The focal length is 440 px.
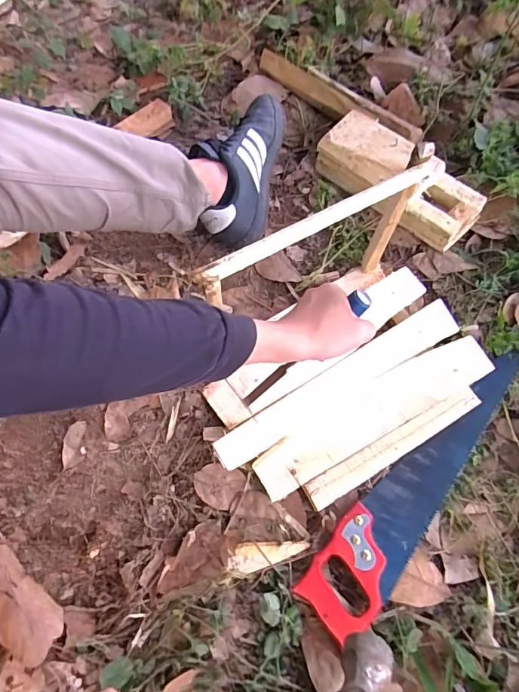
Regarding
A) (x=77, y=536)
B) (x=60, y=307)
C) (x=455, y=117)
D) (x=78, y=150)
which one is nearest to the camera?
(x=60, y=307)

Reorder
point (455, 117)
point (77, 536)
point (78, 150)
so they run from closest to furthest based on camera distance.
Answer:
point (78, 150)
point (77, 536)
point (455, 117)

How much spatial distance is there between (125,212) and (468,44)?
0.75m

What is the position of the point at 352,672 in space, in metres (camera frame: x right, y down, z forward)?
(0.045, 0.157, 0.212)

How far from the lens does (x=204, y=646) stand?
1.598 ft

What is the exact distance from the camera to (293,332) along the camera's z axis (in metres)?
0.41

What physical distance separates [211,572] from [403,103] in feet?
2.60

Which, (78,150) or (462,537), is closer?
(78,150)

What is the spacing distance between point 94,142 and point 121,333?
32.7 centimetres

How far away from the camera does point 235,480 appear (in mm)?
581

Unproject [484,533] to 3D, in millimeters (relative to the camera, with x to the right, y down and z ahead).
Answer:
(285, 237, 557)

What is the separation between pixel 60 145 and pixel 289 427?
0.42 metres

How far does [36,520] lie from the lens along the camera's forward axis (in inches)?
21.73

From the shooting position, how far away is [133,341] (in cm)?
29.7

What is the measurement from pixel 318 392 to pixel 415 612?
11.00 inches

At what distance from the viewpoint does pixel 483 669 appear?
50.0 cm

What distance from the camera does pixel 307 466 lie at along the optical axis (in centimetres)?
56.8

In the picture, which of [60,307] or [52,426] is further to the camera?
[52,426]

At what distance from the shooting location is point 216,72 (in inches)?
32.04

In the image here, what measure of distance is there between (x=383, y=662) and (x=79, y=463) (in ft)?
1.56

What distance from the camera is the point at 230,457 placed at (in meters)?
0.56

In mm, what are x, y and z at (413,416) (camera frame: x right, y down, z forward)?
(203, 93, 583)
